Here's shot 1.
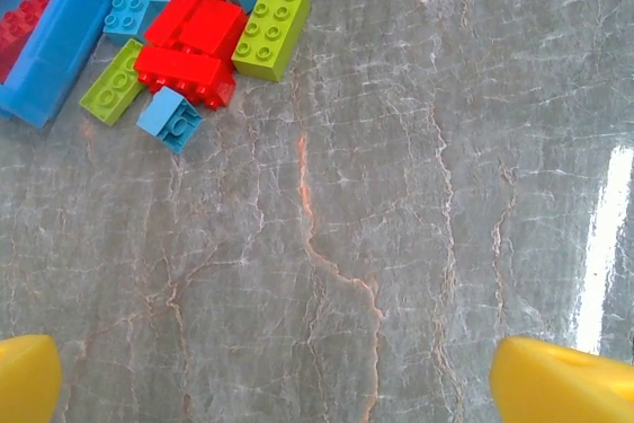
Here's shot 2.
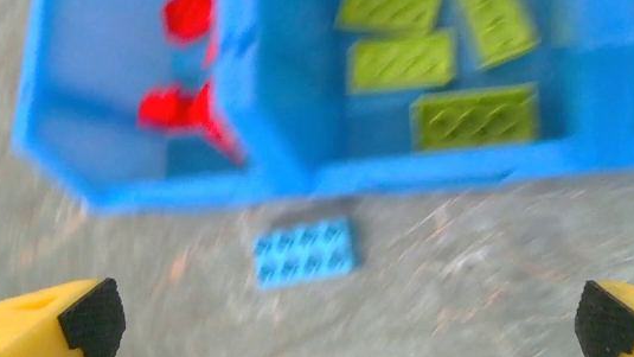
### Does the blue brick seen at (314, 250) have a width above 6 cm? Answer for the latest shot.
no

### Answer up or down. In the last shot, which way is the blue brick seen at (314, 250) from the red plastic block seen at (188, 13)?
down

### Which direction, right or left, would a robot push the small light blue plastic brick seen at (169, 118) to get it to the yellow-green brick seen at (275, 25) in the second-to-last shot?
right

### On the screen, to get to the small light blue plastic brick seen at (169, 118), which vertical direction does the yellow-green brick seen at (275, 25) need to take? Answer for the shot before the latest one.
down

